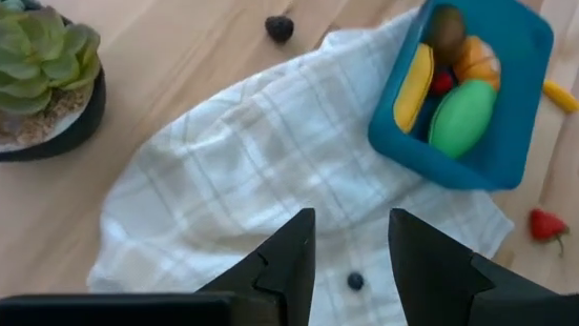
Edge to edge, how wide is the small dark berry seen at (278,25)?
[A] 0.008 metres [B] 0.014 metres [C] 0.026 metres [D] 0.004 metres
[C]

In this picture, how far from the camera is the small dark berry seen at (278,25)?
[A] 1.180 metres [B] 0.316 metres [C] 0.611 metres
[B]

